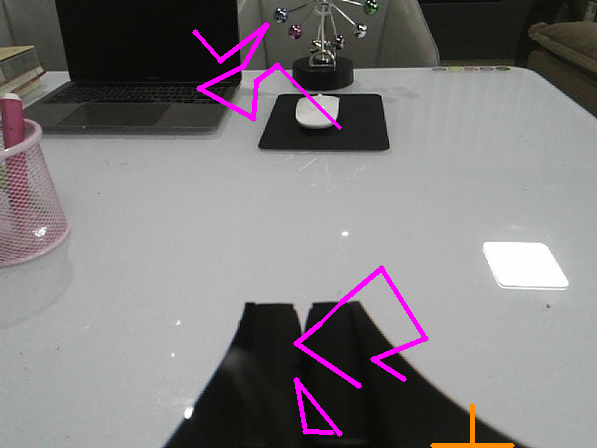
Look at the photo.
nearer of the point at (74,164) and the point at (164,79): point at (74,164)
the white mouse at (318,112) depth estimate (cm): 61.9
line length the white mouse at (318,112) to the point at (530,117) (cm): 29.3
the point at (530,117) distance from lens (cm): 63.8
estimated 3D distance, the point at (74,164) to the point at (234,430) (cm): 55.3
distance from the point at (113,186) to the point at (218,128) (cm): 18.0
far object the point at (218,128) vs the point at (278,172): point at (218,128)
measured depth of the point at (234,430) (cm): 6.9
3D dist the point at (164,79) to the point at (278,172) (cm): 38.7
